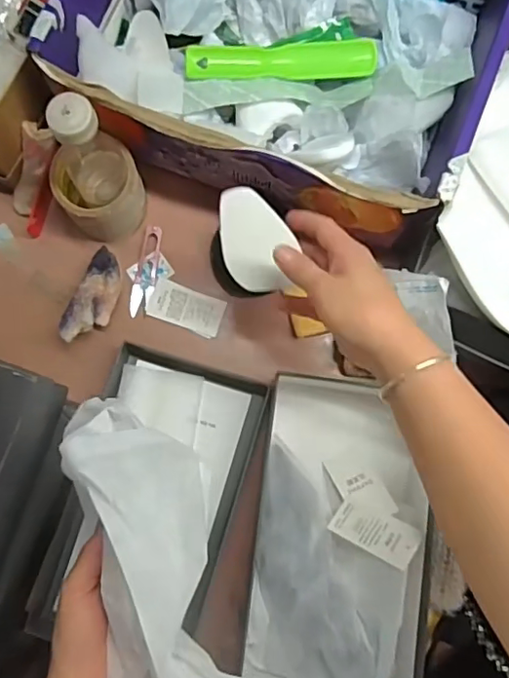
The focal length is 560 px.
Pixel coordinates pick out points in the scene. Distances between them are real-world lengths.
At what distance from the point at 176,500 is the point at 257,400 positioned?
22.6 cm

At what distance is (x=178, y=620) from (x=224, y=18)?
0.585 m

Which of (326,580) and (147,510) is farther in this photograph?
(326,580)

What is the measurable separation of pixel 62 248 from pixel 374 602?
492 millimetres

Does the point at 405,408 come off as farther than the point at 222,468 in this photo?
No

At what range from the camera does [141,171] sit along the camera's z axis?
60.6cm

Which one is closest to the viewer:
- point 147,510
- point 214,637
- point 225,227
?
point 147,510

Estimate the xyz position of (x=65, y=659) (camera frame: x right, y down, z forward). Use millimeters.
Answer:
(-132, 223, 375)

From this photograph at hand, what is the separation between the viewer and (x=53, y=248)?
630 millimetres

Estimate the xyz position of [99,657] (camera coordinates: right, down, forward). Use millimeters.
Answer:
(-108, 222, 377)

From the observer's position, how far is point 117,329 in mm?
604

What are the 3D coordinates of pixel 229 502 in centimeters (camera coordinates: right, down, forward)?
(-2.7, 17.3, 58.5)

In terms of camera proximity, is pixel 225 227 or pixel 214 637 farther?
pixel 214 637

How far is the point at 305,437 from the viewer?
58.7 cm

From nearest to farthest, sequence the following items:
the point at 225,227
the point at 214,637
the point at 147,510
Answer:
the point at 147,510 < the point at 225,227 < the point at 214,637

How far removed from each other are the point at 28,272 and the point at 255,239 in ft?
1.018

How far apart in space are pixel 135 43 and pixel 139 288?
0.258m

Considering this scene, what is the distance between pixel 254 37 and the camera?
616 millimetres

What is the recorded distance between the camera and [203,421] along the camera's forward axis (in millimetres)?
595

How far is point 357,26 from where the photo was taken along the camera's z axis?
2.015 feet

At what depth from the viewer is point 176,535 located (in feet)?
1.215

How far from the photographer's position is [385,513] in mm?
542

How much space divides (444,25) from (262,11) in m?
0.188
